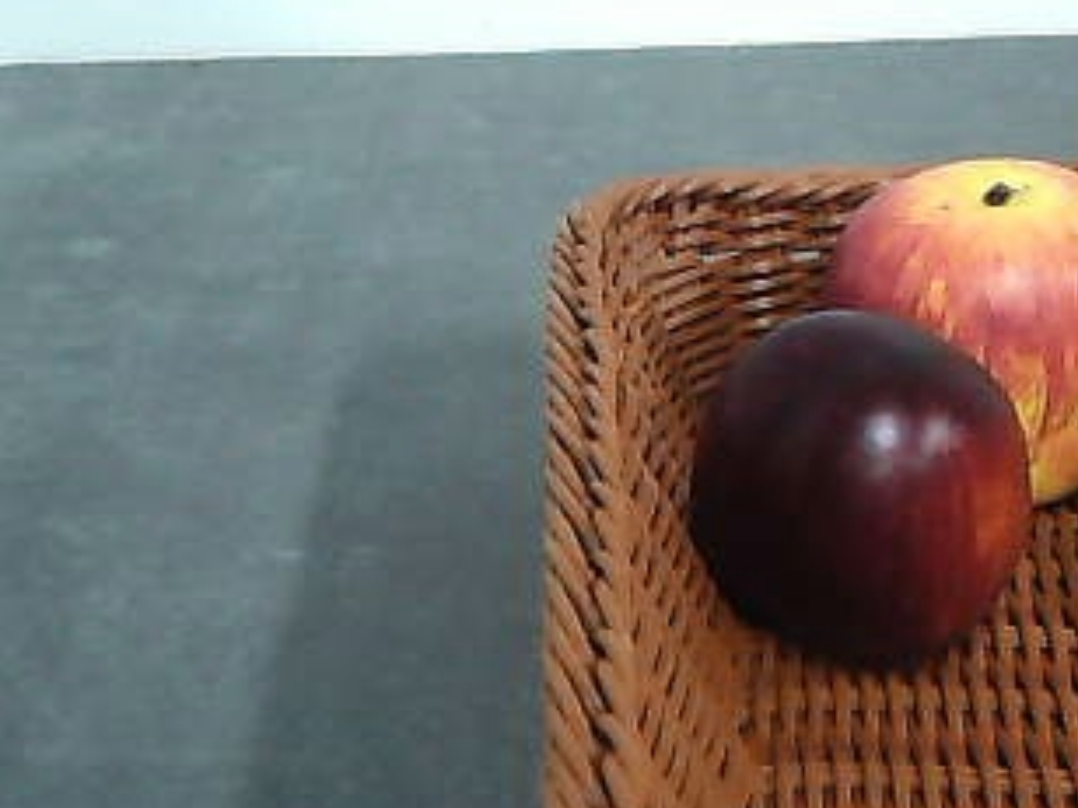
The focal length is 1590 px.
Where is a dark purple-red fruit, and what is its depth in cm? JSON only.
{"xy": [859, 459], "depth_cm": 28.6}
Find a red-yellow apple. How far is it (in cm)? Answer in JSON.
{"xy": [1023, 260], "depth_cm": 32.0}
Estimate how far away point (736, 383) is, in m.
0.308
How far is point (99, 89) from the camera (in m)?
0.696
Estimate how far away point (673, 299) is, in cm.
38.9
